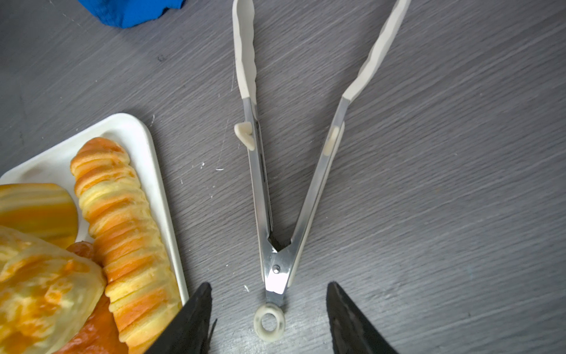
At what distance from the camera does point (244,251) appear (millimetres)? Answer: About 169 millimetres from the camera.
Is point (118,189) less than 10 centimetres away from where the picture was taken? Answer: nope
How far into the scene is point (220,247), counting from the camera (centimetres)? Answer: Roughly 17.4 centimetres from the viewpoint.
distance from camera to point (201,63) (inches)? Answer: 7.5 inches from the camera.
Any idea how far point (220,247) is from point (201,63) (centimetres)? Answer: I'd say 16.2 centimetres.
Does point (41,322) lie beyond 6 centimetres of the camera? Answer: yep
